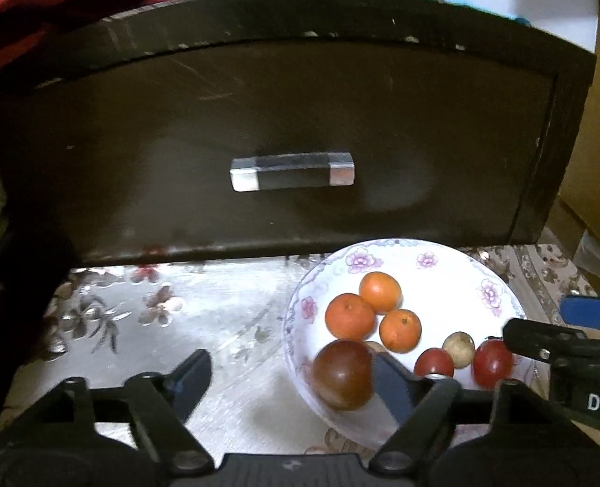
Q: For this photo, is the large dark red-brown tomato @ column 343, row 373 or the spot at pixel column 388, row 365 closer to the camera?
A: the spot at pixel column 388, row 365
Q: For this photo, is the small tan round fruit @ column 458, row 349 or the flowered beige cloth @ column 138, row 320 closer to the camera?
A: the small tan round fruit
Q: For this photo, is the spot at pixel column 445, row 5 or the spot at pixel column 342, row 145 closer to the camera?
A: the spot at pixel column 445, row 5
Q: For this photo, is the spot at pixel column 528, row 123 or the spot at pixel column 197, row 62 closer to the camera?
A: the spot at pixel column 197, row 62
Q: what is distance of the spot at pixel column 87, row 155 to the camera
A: 0.238 m
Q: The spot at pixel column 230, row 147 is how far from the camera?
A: 0.249 m
